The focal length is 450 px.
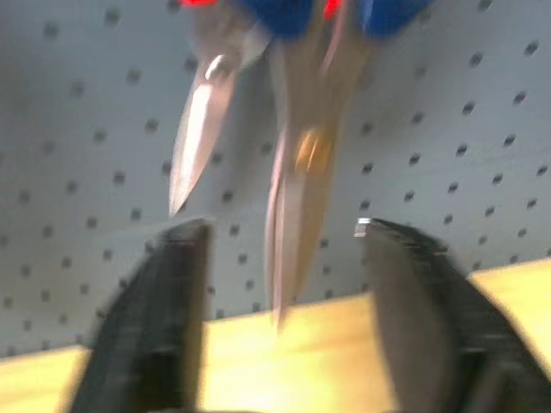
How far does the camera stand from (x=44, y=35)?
0.167 m

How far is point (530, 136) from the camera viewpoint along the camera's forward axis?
22.9 cm

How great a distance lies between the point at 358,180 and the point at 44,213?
0.541 feet

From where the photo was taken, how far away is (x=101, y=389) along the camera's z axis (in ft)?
0.228

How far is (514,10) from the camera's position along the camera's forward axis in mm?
184

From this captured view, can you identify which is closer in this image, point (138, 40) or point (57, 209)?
point (138, 40)

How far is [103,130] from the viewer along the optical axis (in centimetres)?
19.7

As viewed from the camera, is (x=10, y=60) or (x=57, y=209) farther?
(x=57, y=209)

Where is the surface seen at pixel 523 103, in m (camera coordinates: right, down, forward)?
(0.118, -0.049, 0.215)

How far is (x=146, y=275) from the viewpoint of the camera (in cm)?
8.4

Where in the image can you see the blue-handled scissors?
(309, 139)

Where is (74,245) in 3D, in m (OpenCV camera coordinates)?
(-0.112, 0.022, 0.242)

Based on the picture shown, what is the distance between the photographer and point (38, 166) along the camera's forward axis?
205 mm

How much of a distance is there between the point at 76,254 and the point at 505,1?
24.3cm

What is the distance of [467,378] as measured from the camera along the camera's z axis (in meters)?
0.078

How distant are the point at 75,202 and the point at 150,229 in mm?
41

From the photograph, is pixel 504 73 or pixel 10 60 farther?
pixel 504 73

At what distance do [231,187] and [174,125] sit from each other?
0.046m
